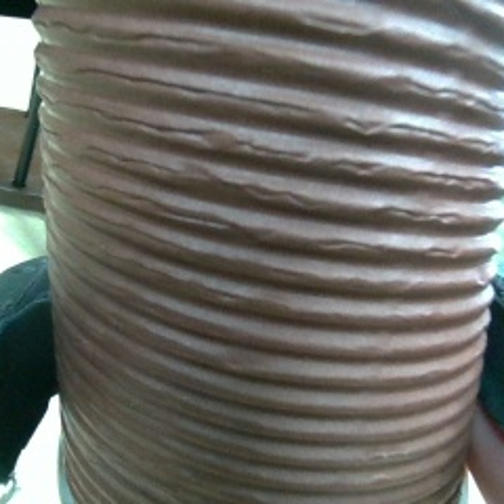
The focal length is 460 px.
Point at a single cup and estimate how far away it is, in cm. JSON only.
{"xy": [271, 263], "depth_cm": 5.3}
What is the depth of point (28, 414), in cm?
7.6
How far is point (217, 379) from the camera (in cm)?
5.7
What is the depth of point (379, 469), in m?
0.062
